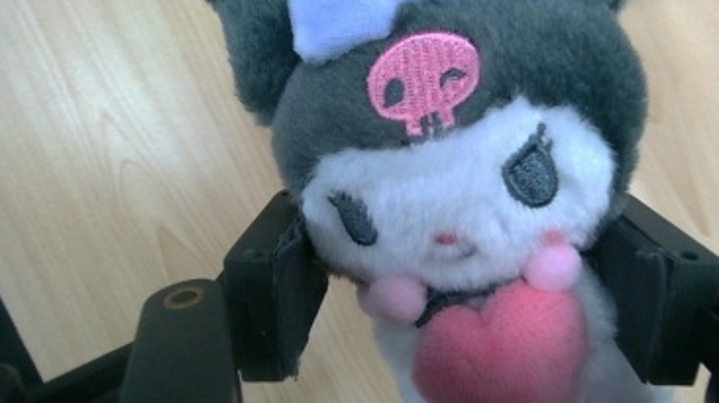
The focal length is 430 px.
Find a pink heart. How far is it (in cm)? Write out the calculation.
Pixel: (499, 356)
Edges: (417, 351), (584, 351)
Apparent size = 584 − 417 = 167 px
True size ≈ 2.9 cm
Depth = focal length × true size ÷ apparent size = 430 × 2.9 ÷ 167 = 7.5 cm
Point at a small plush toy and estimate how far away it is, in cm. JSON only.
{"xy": [439, 77], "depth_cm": 6.6}
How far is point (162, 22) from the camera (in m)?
0.239
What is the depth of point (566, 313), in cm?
7.4
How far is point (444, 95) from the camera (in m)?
0.066
